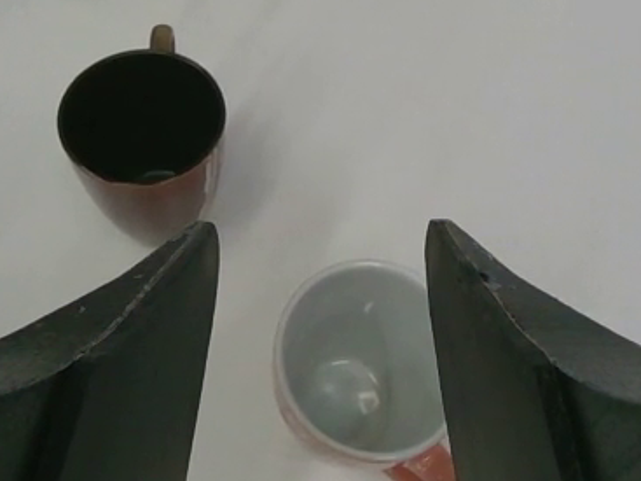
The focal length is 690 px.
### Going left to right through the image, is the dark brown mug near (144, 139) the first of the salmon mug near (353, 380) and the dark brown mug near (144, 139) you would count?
yes

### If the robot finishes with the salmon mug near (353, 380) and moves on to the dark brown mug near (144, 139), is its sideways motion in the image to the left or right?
left

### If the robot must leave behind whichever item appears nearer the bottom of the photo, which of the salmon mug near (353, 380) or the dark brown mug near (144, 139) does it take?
the dark brown mug

